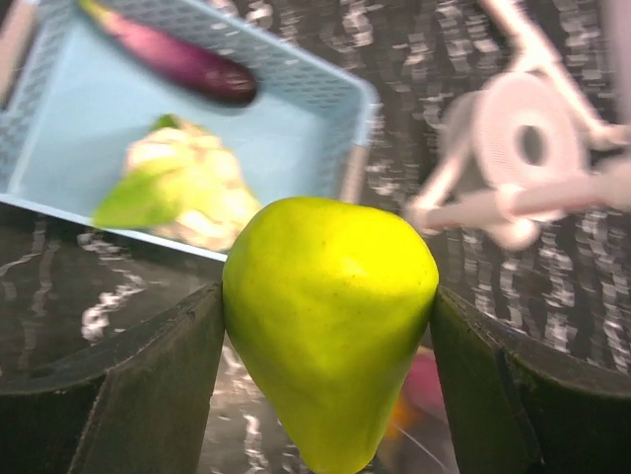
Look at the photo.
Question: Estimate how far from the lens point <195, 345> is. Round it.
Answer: 11 centimeters

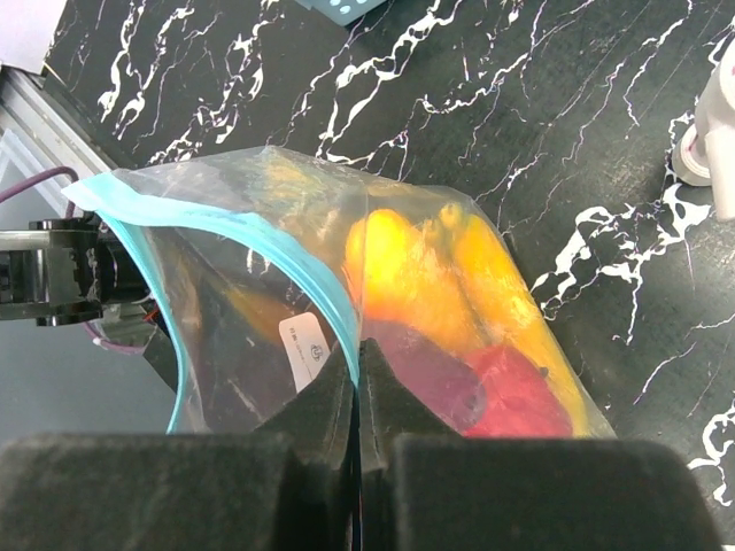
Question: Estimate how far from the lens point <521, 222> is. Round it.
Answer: 35 centimeters

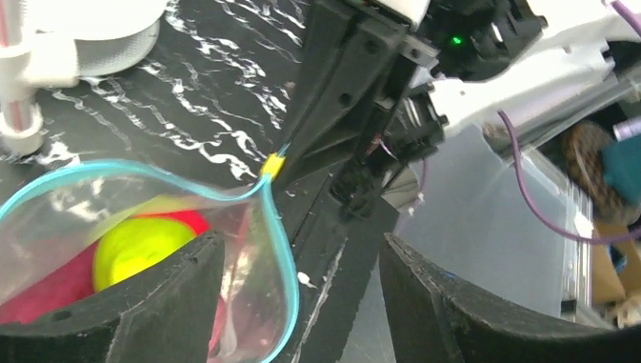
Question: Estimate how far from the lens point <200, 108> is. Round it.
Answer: 52 centimeters

